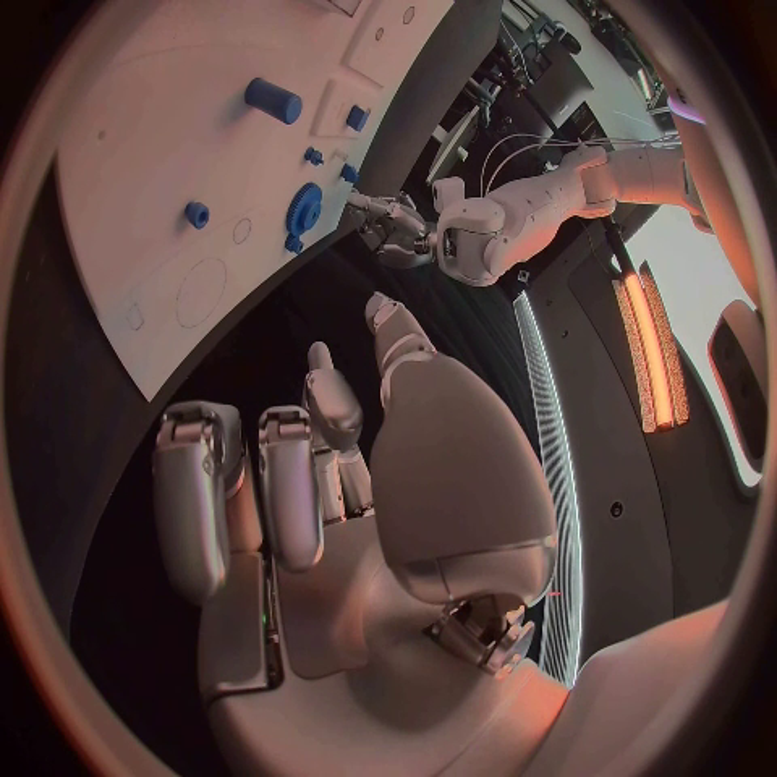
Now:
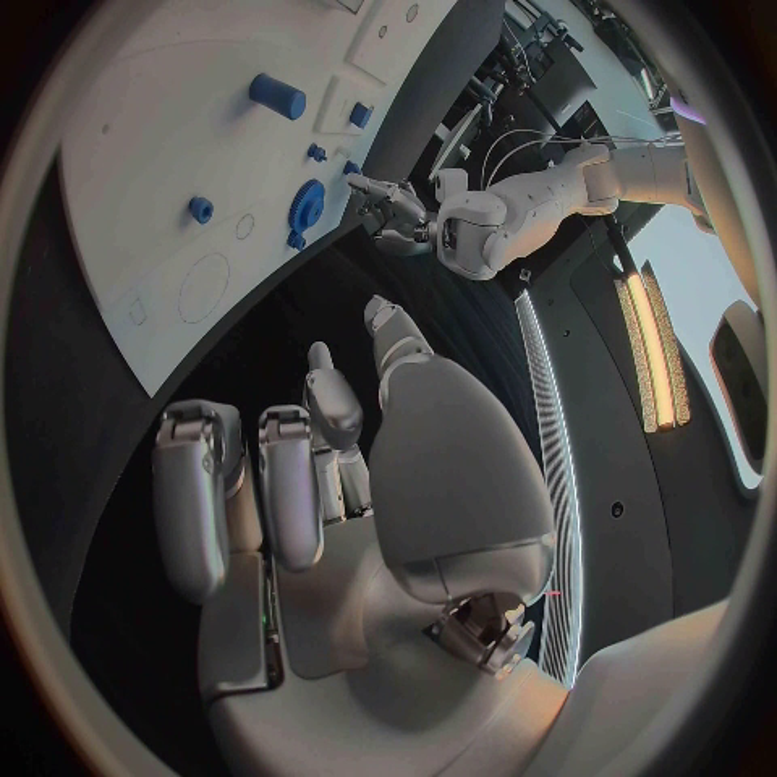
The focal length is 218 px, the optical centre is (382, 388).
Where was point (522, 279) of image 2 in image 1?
[520, 280]
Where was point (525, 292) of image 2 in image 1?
[523, 293]
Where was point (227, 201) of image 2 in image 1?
[224, 206]
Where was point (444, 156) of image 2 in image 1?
[442, 157]
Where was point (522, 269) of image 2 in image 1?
[520, 270]
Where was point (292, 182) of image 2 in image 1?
[289, 185]
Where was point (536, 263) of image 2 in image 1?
[535, 265]
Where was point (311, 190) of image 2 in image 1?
[308, 193]
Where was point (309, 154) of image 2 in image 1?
[306, 158]
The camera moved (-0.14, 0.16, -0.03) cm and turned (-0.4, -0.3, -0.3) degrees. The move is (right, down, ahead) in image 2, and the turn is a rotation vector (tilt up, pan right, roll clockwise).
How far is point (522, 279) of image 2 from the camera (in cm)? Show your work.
Match in image 1: (520, 280)
Lens distortion: too large to triangulate
Estimated depth: about 235.8 cm
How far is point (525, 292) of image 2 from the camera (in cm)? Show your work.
Match in image 1: (523, 293)
Lens distortion: too large to triangulate
Estimated depth: about 240.7 cm
